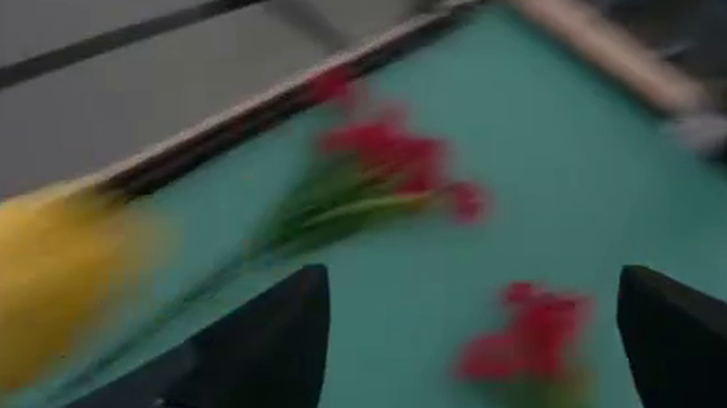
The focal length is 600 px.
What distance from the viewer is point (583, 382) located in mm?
447

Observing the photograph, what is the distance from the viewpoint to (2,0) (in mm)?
1824

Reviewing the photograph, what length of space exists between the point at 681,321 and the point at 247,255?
1.319 ft

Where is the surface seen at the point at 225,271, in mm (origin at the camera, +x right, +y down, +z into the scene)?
(-99, 49, 451)

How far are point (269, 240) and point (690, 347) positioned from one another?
0.404 meters

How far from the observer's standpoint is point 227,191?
0.498 metres

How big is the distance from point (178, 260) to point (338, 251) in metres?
0.120

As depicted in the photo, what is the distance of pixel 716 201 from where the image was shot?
64.8cm

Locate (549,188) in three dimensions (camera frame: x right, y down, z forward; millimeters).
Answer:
(190, -16, 595)

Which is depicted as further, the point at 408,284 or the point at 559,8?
the point at 559,8

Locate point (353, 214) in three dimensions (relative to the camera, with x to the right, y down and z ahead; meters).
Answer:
(-0.007, 0.008, 0.496)

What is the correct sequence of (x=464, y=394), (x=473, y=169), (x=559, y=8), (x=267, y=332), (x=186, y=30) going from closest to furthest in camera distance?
(x=267, y=332)
(x=464, y=394)
(x=473, y=169)
(x=559, y=8)
(x=186, y=30)

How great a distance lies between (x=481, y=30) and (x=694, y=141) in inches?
11.69

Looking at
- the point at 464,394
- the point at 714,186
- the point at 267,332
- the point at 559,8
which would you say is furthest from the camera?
the point at 559,8

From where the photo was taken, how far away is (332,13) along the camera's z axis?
87.00 inches

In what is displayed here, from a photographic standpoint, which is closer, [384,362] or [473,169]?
[384,362]

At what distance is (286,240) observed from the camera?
47.1 centimetres

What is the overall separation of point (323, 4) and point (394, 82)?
67.44 inches

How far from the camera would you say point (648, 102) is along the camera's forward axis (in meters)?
0.729

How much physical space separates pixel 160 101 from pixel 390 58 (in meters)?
1.217

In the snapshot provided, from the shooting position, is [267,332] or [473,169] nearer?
[267,332]

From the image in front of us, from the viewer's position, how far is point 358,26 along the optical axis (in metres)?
2.201

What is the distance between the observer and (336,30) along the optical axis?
214.9 centimetres
